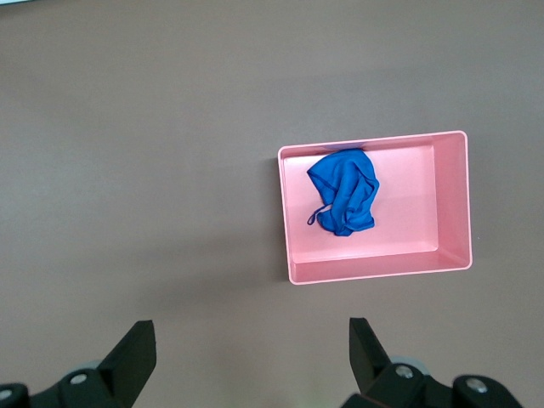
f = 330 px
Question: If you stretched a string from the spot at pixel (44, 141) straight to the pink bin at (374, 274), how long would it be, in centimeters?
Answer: 69.6 centimeters

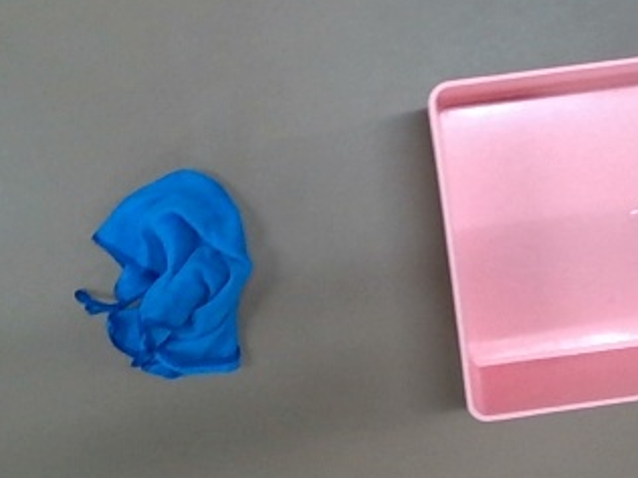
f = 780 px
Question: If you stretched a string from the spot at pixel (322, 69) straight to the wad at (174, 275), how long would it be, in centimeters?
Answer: 20.0 centimeters

